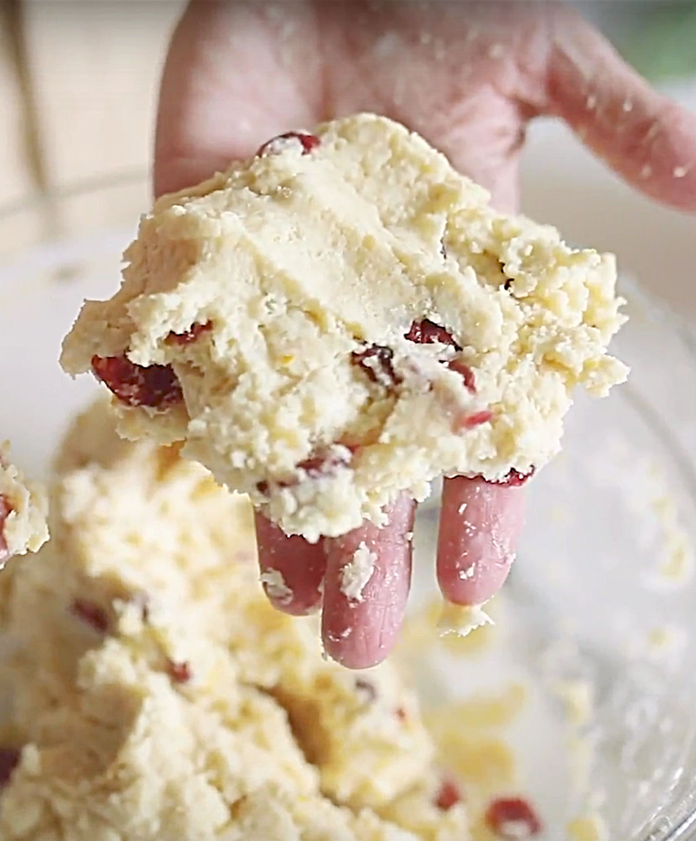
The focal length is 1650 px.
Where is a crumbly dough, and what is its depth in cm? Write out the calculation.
Pixel: (347, 329)
Opposite edges: (74, 329), (616, 329)
Size in the image = 616 - 74 = 542 px
True size: about 10.6 cm
Depth = focal length * true size / size in the image = 1650 * 10.6 / 542 = 32.3 cm
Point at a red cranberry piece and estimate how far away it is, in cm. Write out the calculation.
Pixel: (312, 467)
Opposite edges: (258, 490), (356, 448)
Size in the image = sqrt((356 - 258)^2 + (490 - 448)^2) = 107 px
True size: about 2.0 cm
Depth = focal length * true size / size in the image = 1650 * 2.0 / 107 = 30.8 cm
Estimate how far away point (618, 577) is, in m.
0.442
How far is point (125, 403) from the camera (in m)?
0.327
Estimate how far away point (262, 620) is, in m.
0.407
